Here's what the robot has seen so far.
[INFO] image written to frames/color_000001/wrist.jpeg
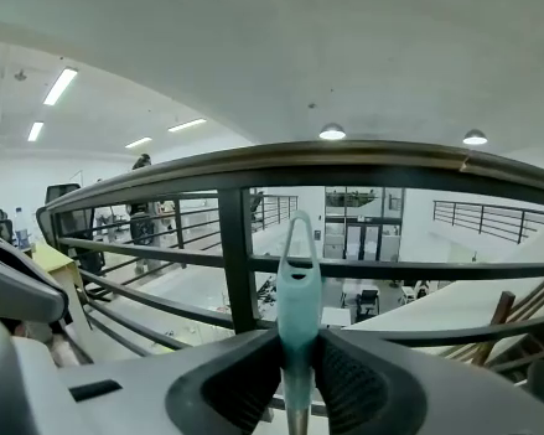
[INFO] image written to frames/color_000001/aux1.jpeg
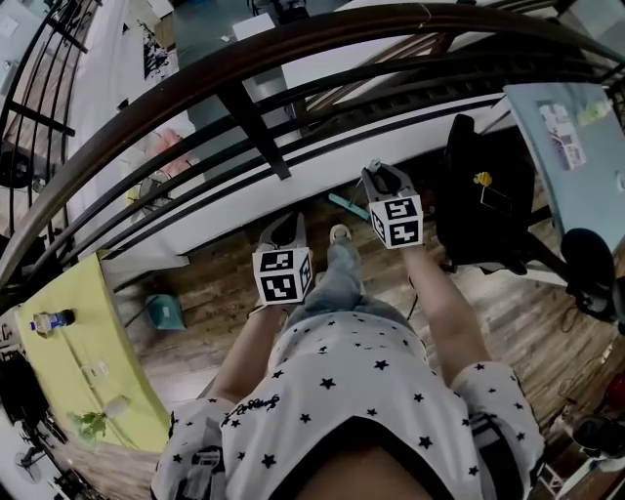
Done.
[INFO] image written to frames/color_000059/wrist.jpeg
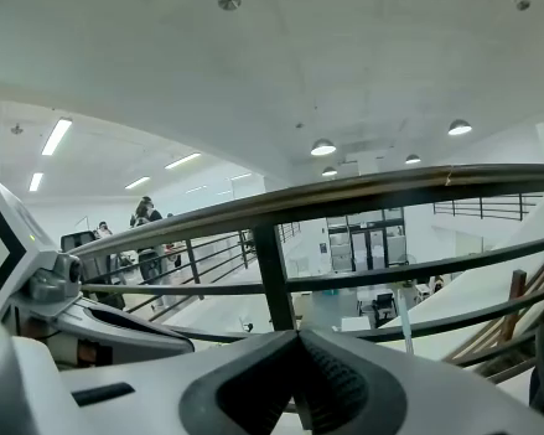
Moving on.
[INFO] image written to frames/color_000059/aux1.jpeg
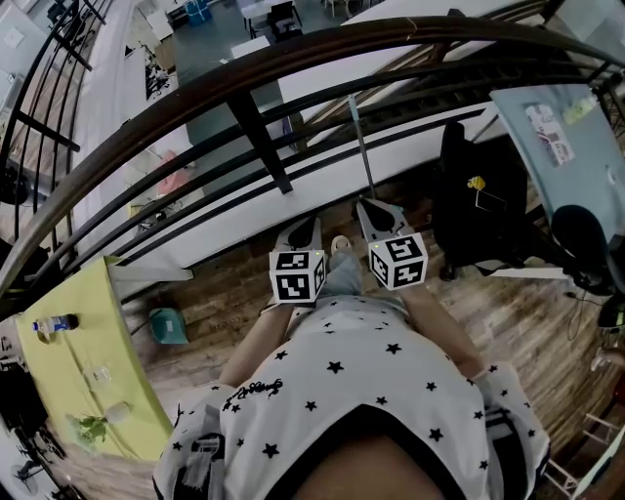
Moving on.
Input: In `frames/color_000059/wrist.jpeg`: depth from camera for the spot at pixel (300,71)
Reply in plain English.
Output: The z-distance from the camera to the spot at pixel (300,71) is 113.8 inches.
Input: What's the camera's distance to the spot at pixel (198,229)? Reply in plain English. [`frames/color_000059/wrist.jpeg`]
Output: Measured from the camera, the spot at pixel (198,229) is 20.2 inches away.
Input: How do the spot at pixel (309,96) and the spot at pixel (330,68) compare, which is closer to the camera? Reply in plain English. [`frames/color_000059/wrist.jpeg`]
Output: Weighing the spot at pixel (309,96) against the spot at pixel (330,68) for camera distance, the nearer is the spot at pixel (330,68).
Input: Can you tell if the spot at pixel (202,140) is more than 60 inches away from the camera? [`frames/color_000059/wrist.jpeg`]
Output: Yes.
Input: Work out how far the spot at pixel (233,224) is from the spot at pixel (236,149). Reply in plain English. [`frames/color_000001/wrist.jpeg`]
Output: From the spot at pixel (233,224) to the spot at pixel (236,149) it is 5.9 inches.
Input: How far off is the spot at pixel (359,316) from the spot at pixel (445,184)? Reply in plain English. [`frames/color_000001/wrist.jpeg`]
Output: The distance of the spot at pixel (445,184) from the spot at pixel (359,316) is about 189.7 inches.
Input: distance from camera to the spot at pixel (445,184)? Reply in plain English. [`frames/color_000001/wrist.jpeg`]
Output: Measured from the camera, the spot at pixel (445,184) is 9.8 inches away.
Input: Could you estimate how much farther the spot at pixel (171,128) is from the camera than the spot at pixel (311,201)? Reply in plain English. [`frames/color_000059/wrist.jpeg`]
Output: The depth offset of the spot at pixel (171,128) relative to the spot at pixel (311,201) is 69.0 inches.
